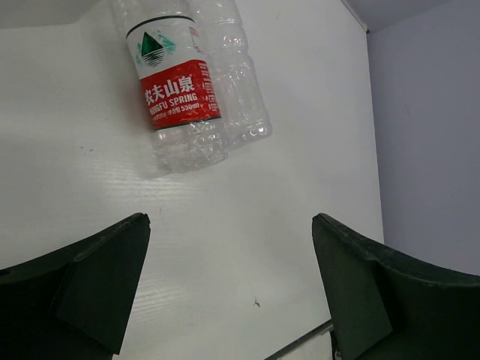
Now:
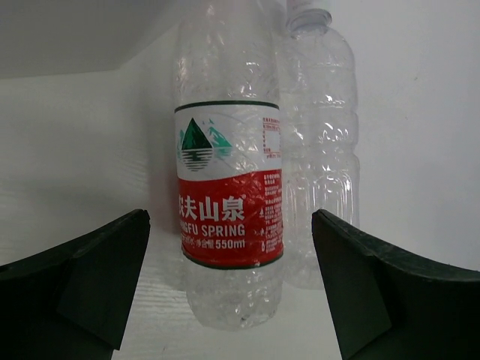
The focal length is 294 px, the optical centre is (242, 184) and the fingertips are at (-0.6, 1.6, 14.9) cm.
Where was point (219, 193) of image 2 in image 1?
[175, 76]
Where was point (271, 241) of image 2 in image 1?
[213, 105]
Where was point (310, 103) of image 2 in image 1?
[212, 23]
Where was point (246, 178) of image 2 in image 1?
[189, 63]
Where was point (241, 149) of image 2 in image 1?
[182, 46]
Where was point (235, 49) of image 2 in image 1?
out of view
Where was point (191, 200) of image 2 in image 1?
[157, 86]
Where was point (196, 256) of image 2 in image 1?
[169, 122]
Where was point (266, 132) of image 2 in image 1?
[193, 36]
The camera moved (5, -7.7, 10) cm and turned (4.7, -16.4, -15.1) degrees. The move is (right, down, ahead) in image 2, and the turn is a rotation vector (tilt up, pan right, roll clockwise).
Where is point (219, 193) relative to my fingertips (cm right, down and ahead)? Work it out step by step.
In image 1: (175, 76)
Lens distortion: small
Corrected for the turn = (175, 76) rotated by (-4.7, 16.4, 15.1) degrees = (286, 101)
Disparity in y = 101 - 193 = -92 px
Pixels from centre = 101 - 184 = -83 px
Depth = (focal length * move down - pixels from centre * move ahead) / disparity = (294 * (-7.7) - (-83) * 10) / (-92) = (-2263.8 - (-830)) / (-92) = -1433.8 / (-92) = 15.6 cm
Right of the camera = (x - centre x) * depth / focal length = (219 - 242) * 15.6 / 294 = -1.2 cm
Down from the camera = (y - centre y) * depth / focal length = (193 - 184) * 15.6 / 294 = 0.5 cm
Offset = (right, down, depth) - fingertips = (-1.2, 0.5, 15.6) - (-0.6, 1.6, 14.9) = (-0.6, -1.1, 0.7) cm
Between the fingers? maybe
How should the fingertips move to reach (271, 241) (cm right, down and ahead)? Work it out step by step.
In image 1: (213, 105)
Lens distortion: small
Corrected for the turn = (213, 105) rotated by (-4.7, 16.4, 15.1) degrees = (315, 135)
Disparity in y = 135 - 241 = -106 px
Pixels from centre = 135 - 184 = -49 px
Depth = (focal length * move down - pixels from centre * move ahead) / disparity = (294 * (-7.7) - (-49) * 10) / (-106) = (-2263.8 - (-490)) / (-106) = -1773.8 / (-106) = 16.7 cm
Right of the camera = (x - centre x) * depth / focal length = (271 - 242) * 16.7 / 294 = 1.6 cm
Down from the camera = (y - centre y) * depth / focal length = (241 - 184) * 16.7 / 294 = 3.2 cm
Offset = (right, down, depth) - fingertips = (1.6, 3.2, 16.7) - (-0.6, 1.6, 14.9) = (2.2, 1.6, 1.8) cm
Between the fingers? no
